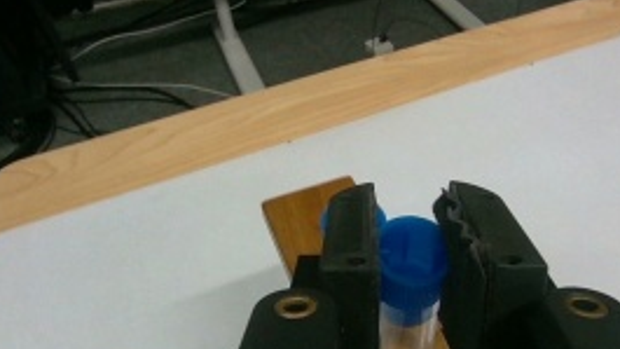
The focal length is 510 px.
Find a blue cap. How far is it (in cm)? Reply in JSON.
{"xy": [412, 244], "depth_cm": 9.6}
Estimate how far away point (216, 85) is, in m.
1.497
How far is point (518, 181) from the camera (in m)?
0.309
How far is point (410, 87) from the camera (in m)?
0.414
